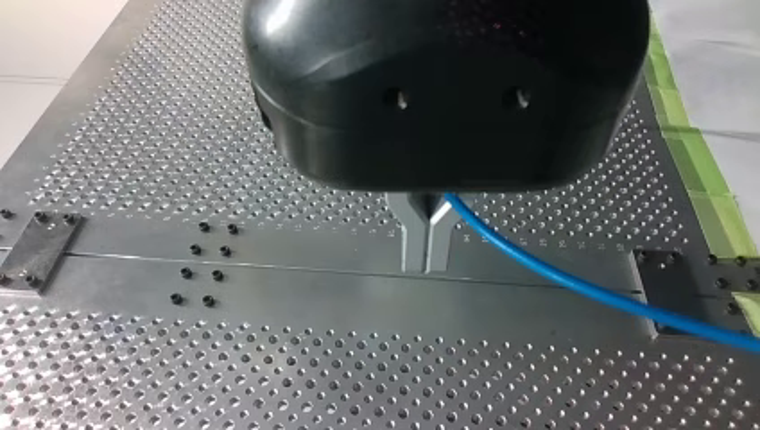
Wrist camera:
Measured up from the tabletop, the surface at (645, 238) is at 0.0 centimeters.
